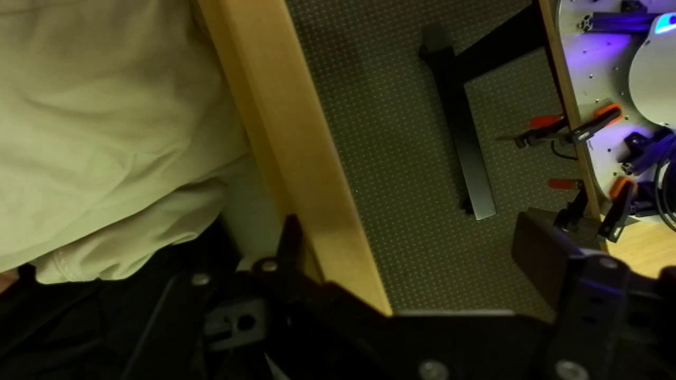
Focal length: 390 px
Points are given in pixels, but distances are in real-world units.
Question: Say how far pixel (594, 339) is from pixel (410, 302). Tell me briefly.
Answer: Around 1.443 m.

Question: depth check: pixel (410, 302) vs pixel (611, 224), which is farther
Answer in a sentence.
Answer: I think pixel (410, 302).

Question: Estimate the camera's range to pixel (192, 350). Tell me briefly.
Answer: 0.082 m from the camera.

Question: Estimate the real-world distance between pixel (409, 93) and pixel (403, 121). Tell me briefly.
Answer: Roughly 0.099 m in a straight line.

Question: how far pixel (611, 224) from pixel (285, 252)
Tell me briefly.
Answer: About 0.650 m, straight-line.

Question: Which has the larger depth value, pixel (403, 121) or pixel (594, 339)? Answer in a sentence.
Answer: That would be pixel (403, 121).

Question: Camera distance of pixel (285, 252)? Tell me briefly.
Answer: Around 0.124 m.

